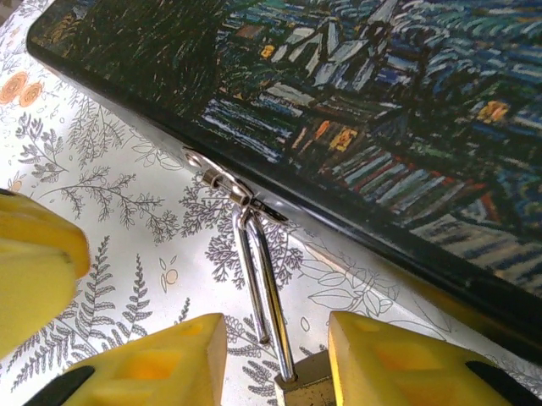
<question>What depth would a depth sensor at the camera report for the spot at [254, 189]?</question>
<answer>7.2 centimeters.</answer>
<question>Of the spot at [250, 158] and the spot at [83, 194], which one is farther from the camera?</question>
<answer>The spot at [83, 194].</answer>
<question>Guess how far the spot at [258, 175] is from the lens.</question>
<answer>6.2 centimeters.</answer>
